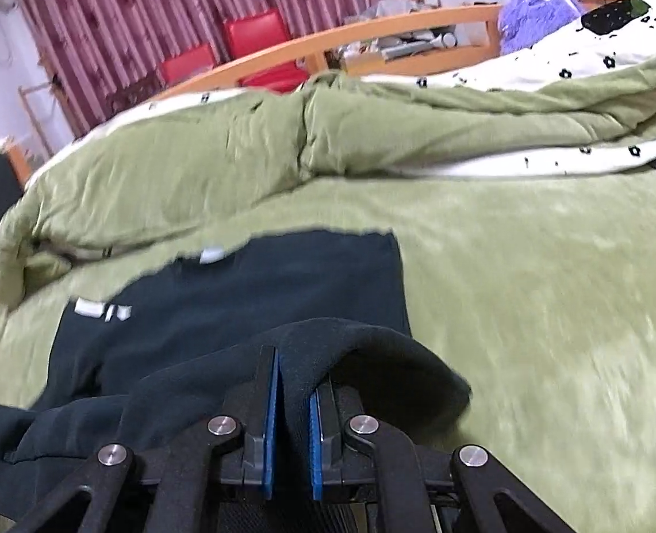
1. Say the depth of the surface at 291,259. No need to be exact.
The camera sees the surface at 291,259 at a depth of 48 centimetres.
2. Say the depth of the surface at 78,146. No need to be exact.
The camera sees the surface at 78,146 at a depth of 73 centimetres.
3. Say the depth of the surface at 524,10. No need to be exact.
The camera sees the surface at 524,10 at a depth of 76 centimetres.
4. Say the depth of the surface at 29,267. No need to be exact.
The camera sees the surface at 29,267 at a depth of 66 centimetres.
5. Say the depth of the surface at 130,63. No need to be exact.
The camera sees the surface at 130,63 at a depth of 181 centimetres.
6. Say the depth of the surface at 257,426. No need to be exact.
The camera sees the surface at 257,426 at a depth of 8 centimetres.
